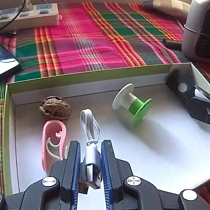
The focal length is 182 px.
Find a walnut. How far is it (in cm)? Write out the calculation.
Position in the image: (55, 108)
Opposite edges: (39, 106), (71, 111)
Apparent size = √((71 − 39)² + (111 − 106)²) = 32 px
Physical size ≈ 3.2 cm
Depth = focal length × physical size ÷ apparent size = 182 × 3.2 ÷ 32 = 18.2 cm
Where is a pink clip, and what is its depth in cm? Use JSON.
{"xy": [53, 144], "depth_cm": 16.1}
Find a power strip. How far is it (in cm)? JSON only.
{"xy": [1, 20], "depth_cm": 30.9}
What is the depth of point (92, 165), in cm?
11.0
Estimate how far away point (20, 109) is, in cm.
19.6
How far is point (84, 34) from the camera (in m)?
0.324
